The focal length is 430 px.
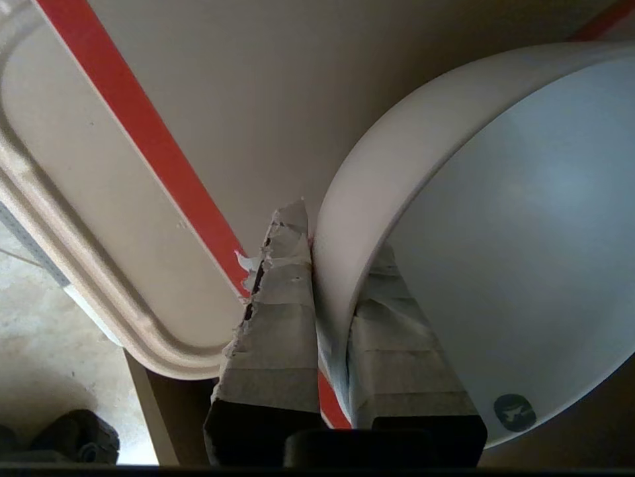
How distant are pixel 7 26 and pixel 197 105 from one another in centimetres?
12.8

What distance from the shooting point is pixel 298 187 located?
0.144 metres

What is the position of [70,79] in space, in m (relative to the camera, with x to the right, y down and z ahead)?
(-0.114, -0.073, 0.190)

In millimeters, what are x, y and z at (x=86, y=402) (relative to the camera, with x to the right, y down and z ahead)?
(-368, 260, 651)

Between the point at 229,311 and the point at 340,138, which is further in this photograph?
the point at 229,311

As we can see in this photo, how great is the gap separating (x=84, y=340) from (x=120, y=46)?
24.86 inches

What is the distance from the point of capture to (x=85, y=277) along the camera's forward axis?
0.213 m

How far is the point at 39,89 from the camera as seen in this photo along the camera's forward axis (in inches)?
7.28

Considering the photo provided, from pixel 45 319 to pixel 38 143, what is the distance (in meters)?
0.491

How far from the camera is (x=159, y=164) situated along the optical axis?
11.7 cm

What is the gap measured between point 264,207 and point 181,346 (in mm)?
141

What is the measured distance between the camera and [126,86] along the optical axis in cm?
10.5

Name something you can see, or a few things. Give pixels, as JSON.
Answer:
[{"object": "white bowl", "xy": [530, 218]}]

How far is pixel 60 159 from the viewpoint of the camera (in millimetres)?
195

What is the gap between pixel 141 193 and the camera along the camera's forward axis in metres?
0.216

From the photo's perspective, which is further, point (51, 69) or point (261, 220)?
point (51, 69)

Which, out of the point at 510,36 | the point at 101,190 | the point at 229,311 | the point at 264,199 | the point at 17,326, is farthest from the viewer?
the point at 17,326

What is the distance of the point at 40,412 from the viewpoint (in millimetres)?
615
